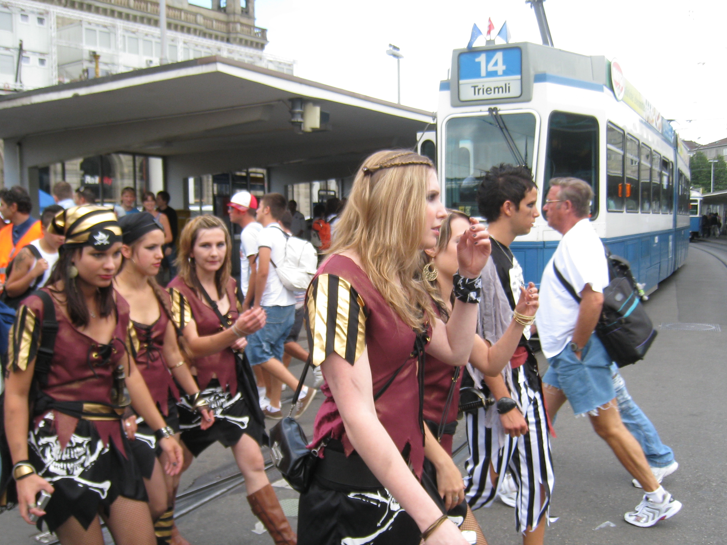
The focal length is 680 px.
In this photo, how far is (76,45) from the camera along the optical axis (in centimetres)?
3988

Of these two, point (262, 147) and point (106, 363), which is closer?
point (106, 363)

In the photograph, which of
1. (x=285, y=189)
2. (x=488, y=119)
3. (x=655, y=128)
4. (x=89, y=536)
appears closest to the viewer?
(x=89, y=536)

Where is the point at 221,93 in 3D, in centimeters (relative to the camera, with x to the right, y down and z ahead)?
(-208, -262, 997)

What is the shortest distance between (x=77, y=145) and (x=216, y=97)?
377 centimetres

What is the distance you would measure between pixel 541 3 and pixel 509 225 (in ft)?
33.6

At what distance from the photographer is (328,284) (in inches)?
71.4

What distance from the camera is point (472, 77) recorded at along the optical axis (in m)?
8.67

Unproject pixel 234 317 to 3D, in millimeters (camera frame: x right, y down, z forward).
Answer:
(-695, 240, 3637)

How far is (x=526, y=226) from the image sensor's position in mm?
3183

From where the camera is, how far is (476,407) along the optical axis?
2822 millimetres

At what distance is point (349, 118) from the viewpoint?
1310cm

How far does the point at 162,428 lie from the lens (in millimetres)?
2950

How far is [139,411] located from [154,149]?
1399 centimetres

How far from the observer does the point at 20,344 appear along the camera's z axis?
2.34 metres

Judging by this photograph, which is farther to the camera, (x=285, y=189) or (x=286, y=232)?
(x=285, y=189)

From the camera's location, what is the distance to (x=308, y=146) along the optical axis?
1709 centimetres

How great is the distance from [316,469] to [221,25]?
207ft

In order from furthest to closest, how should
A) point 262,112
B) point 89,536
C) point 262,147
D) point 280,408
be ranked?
1. point 262,147
2. point 262,112
3. point 280,408
4. point 89,536

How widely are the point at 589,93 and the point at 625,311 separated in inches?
226

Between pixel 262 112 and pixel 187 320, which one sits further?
pixel 262 112

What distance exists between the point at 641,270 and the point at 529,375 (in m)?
9.80

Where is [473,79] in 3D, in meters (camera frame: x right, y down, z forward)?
(1.38, -2.44, 8.67)
